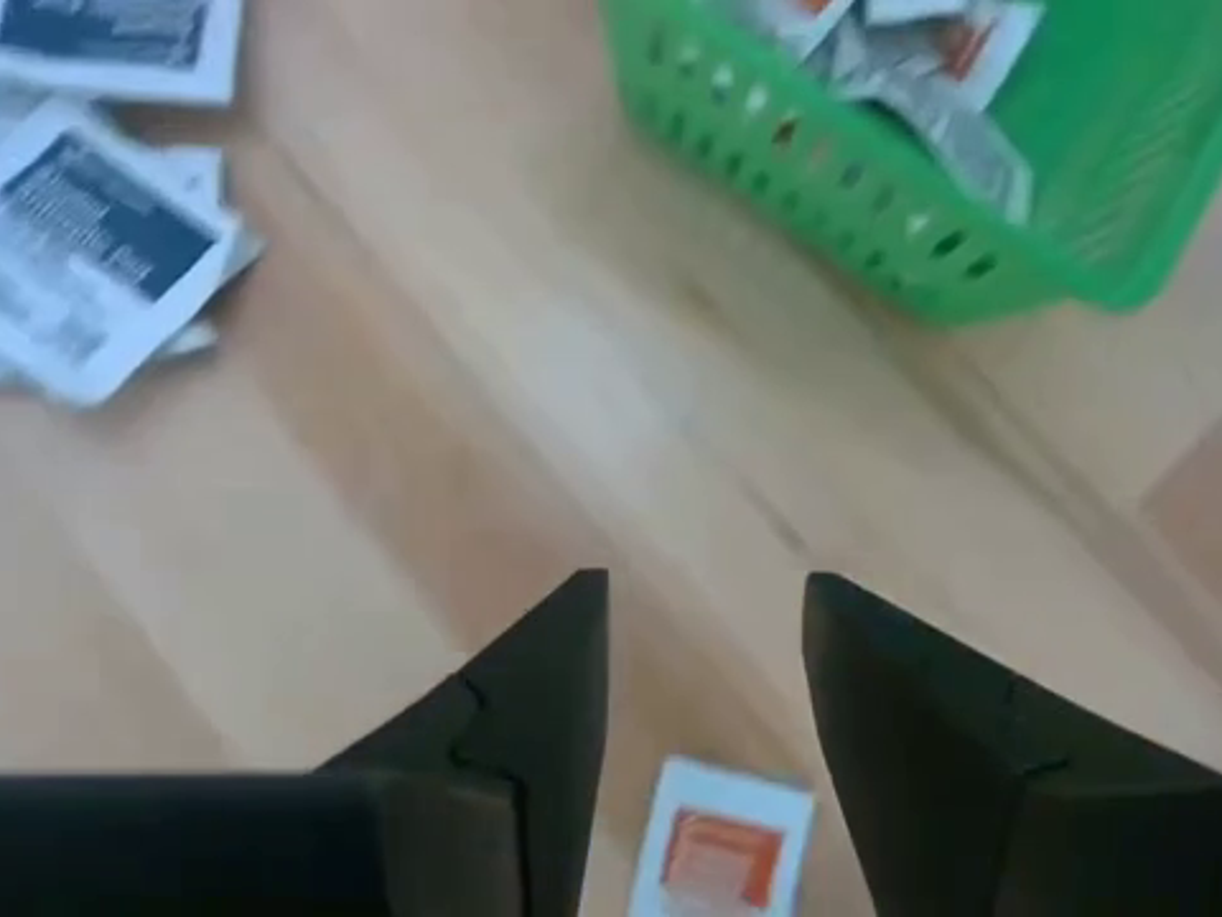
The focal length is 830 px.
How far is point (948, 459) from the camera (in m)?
0.18
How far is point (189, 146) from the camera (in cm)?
17.4
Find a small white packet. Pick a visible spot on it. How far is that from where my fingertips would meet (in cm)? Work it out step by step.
Where the fingertips would meet: pixel (710, 597), depth ≈ 10.9 cm
Small white packet: pixel (726, 829), depth ≈ 15.9 cm
Forward = object depth - fingertip depth = 15.9 - 10.9 = 5.0 cm
Right of the fingertips ≈ 0.8 cm
Down from the fingertips ≈ 5.3 cm
Total distance = √(forward² + right² + down²) = √(5.0² + 0.8² + 5.3²) = 7.3 cm
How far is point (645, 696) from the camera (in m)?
0.16
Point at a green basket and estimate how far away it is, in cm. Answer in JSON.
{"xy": [1141, 85], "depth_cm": 18.0}
